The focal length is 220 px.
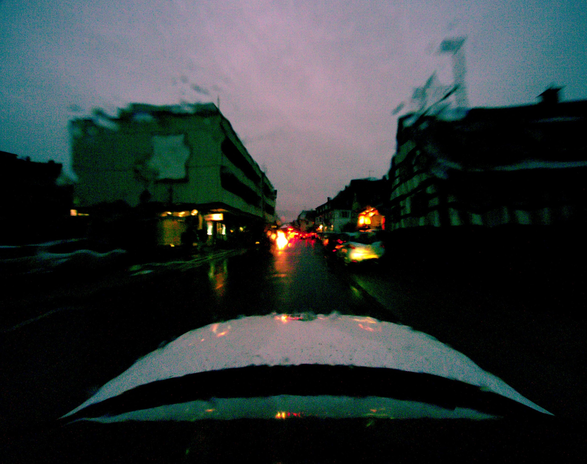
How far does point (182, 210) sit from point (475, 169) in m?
18.9

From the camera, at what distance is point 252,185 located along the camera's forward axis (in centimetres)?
2808

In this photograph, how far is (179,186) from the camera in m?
18.1

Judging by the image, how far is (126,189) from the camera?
723 inches

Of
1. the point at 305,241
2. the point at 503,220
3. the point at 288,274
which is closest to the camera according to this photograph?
the point at 288,274

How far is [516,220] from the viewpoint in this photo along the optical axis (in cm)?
980

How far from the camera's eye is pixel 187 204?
18161mm

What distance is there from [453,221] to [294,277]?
8046 mm

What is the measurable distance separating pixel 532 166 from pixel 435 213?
4.10 meters

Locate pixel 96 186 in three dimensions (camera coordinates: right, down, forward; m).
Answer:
(-16.94, -3.71, 18.50)

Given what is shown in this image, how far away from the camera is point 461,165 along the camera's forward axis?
20.8 feet

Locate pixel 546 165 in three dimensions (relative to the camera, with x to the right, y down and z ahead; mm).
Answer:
(10810, -2791, 9537)

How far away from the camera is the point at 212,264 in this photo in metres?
12.4

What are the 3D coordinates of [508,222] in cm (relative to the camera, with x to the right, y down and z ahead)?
(946, -37, 984)

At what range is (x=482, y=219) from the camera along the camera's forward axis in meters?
9.98

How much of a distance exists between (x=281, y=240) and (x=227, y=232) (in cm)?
3912

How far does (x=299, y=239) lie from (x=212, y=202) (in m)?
29.4

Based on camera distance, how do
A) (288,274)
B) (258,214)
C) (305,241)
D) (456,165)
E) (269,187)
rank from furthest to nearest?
(305,241) > (269,187) > (258,214) > (288,274) > (456,165)

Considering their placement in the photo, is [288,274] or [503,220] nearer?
[288,274]

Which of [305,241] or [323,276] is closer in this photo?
[323,276]

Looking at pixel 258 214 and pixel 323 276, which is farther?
pixel 258 214

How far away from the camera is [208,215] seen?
723 inches

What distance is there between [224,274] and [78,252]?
6.00 meters
